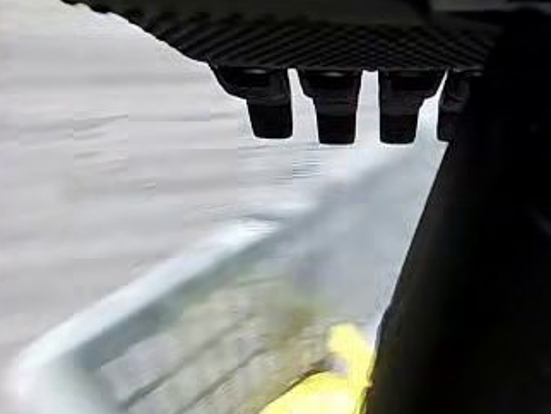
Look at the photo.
Q1. Given 10 centimeters, is point column 423, row 291 nearer the camera than that? Format: JSON
A1. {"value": true}

Q2. Point column 67, row 212: more than 50 centimeters from the lens or not? Format: JSON
A2. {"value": true}

Q3. Give me the range from the camera to point column 515, row 378. [centimetres] Format: JSON
A3. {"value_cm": 6}

Q4. Quick one: depth of point column 38, row 218 (centimetres)? Format: JSON
A4. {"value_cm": 91}

Q5. Ranking point column 214, row 115 and point column 24, row 274 by distance from the camera, which comes out farther? Format: JSON
A5. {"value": "point column 214, row 115"}

Q6. How far is point column 438, row 339 to point column 24, row 274 (centimetres)? Format: JSON
A6. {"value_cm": 86}

